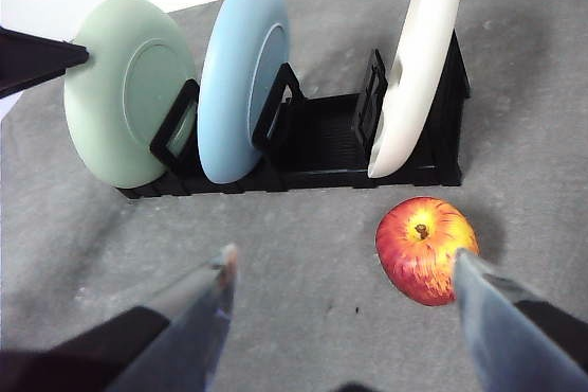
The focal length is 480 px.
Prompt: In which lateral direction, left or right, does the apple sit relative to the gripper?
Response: Right.

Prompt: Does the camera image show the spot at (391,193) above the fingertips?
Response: Yes.

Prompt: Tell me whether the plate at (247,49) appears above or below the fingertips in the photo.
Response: Above.

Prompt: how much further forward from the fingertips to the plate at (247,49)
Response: 0.266 meters.

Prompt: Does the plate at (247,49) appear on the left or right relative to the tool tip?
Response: Left.

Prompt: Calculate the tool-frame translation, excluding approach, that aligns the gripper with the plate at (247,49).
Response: Left by 0.076 meters / up by 0.026 meters.

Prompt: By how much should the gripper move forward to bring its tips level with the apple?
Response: 0.175 meters.

